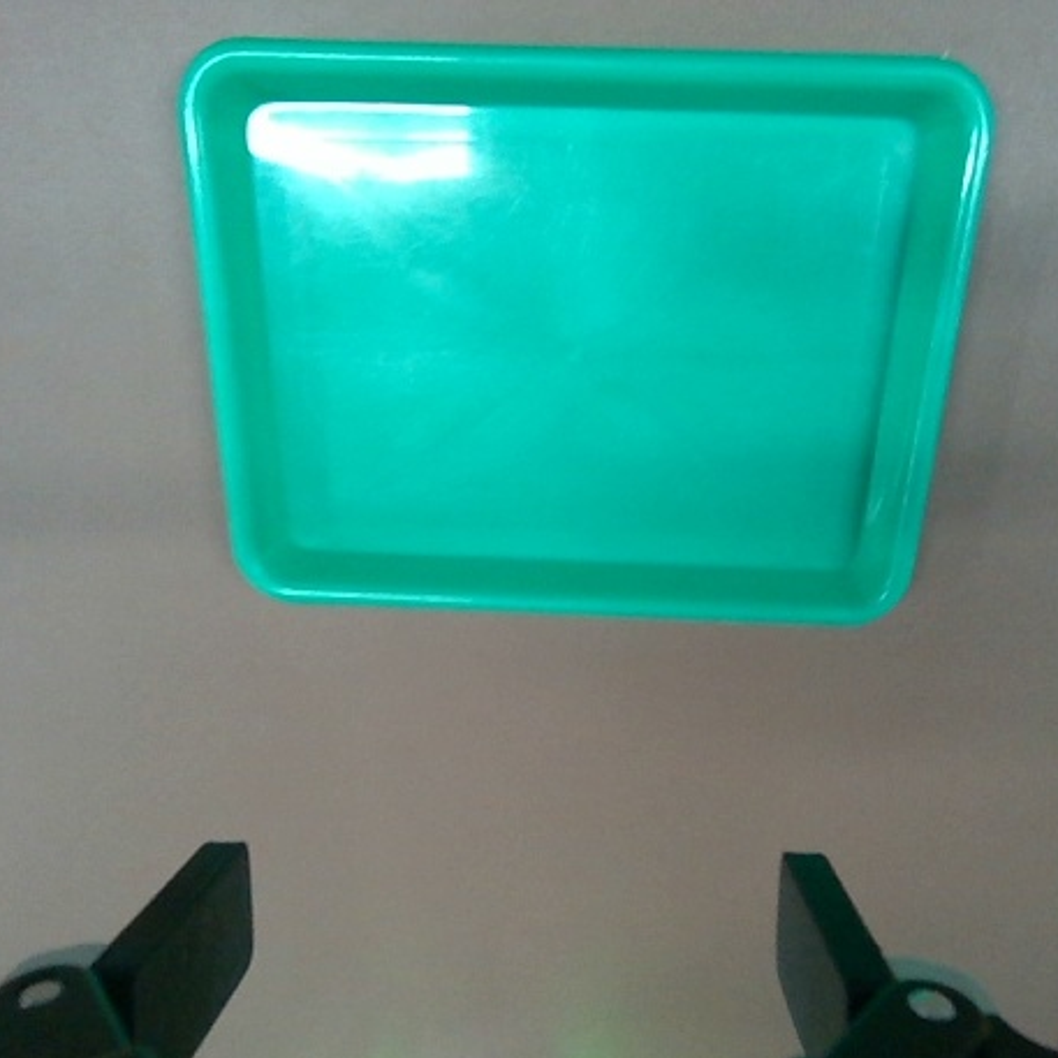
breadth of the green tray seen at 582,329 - 33.5 cm
